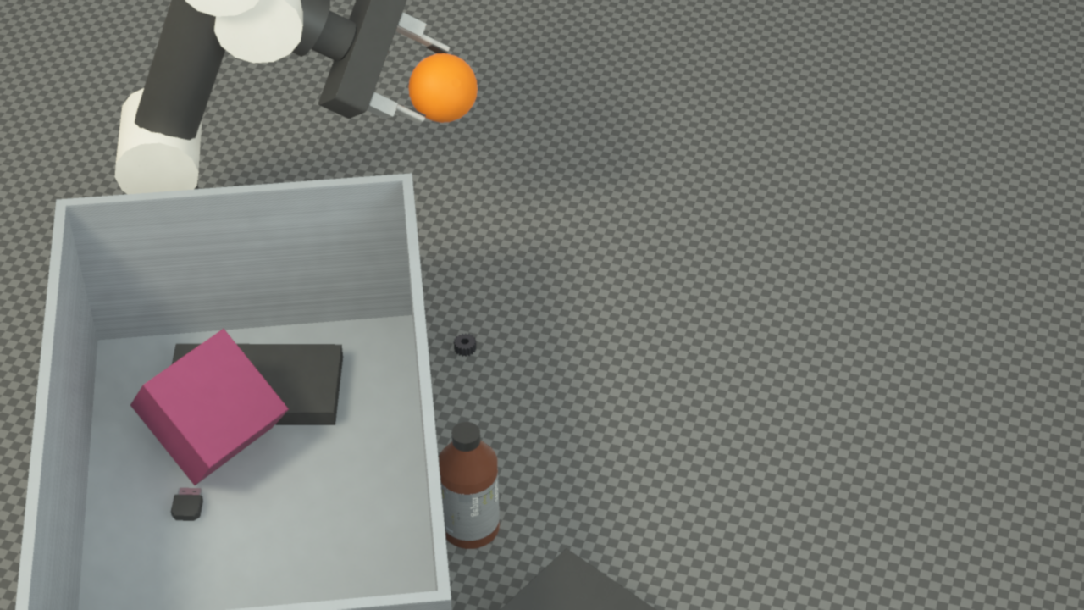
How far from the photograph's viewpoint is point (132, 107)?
2322 millimetres

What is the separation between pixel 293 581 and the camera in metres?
2.105

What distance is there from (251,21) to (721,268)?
0.665 m

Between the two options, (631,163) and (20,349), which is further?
(631,163)

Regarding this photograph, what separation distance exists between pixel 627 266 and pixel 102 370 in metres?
0.649

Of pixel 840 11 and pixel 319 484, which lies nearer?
pixel 319 484

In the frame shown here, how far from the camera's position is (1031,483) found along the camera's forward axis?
2.200 metres

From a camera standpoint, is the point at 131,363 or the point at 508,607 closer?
the point at 508,607

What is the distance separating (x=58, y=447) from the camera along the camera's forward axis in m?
2.041

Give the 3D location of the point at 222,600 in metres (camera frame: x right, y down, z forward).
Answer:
(-0.339, 0.313, 2.088)

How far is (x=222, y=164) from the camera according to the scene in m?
2.589

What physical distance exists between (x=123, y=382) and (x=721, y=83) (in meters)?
0.925

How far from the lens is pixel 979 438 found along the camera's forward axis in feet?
7.372

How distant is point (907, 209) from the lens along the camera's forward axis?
252.1 cm

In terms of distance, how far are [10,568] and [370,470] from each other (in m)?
0.403

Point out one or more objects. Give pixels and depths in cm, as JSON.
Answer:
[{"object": "plug", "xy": [187, 504], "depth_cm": 216.4}, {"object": "bottle", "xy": [469, 489], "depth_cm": 206.7}]

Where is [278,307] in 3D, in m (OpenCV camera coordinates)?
(-0.315, 0.003, 2.353)

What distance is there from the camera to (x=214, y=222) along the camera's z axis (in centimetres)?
224.7
